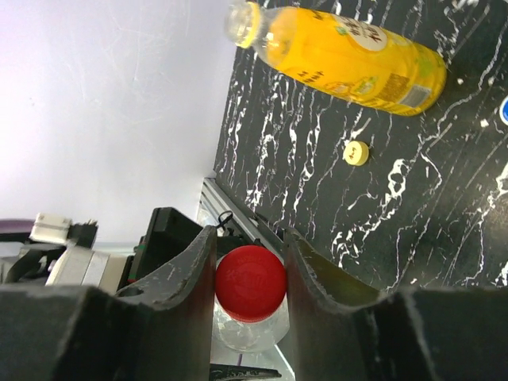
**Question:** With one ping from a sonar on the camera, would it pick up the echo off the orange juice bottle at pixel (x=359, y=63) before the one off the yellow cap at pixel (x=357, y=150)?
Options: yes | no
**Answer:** yes

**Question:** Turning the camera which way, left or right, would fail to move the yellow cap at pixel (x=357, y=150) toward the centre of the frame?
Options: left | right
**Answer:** left

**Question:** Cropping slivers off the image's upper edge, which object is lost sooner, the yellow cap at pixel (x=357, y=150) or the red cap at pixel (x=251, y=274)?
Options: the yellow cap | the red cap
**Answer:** the yellow cap

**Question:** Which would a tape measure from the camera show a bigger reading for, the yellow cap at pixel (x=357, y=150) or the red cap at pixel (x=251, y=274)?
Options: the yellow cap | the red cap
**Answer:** the yellow cap

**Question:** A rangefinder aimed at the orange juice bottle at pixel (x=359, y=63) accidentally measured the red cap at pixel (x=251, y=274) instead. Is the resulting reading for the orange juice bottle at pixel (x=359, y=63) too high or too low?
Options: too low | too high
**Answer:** too low

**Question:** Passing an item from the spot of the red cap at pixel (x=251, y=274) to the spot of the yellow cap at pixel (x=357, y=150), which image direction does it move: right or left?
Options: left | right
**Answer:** right

